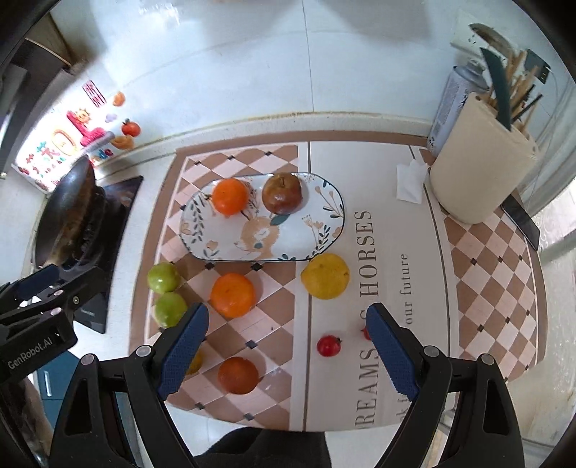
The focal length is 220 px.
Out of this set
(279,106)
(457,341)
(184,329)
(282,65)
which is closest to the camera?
(184,329)

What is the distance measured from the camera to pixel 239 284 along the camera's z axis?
29.2cm

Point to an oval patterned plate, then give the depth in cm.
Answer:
[224,245], 35.8 cm

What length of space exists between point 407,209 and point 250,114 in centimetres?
36.9

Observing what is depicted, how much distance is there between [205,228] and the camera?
0.377 meters

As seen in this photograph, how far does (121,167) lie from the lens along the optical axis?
511 mm

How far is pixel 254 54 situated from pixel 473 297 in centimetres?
56.4

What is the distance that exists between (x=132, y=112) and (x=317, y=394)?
0.667 meters

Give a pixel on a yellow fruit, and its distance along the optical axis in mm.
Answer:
(325, 276), 268 mm

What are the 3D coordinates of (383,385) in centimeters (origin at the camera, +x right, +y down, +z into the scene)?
(13.9, 20.2, 25.2)

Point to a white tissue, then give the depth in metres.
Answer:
[410, 180], 0.348 metres

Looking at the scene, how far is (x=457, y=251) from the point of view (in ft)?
1.003

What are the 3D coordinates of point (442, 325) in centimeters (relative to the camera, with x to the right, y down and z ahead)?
(24.4, 12.7, 26.8)

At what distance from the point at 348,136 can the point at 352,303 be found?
0.342m

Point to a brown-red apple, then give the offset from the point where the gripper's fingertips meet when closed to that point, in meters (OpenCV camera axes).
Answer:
(281, 193), offset (-0.009, -0.110, 0.189)

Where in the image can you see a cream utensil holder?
(478, 161)

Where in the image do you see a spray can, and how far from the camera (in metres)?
[451,104], 0.259 metres

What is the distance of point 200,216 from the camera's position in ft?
1.258

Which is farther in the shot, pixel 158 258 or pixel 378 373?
pixel 158 258

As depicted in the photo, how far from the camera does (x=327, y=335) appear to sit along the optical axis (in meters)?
0.280

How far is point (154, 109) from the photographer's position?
368mm

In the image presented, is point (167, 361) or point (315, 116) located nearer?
point (167, 361)

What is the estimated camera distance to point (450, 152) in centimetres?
27.3
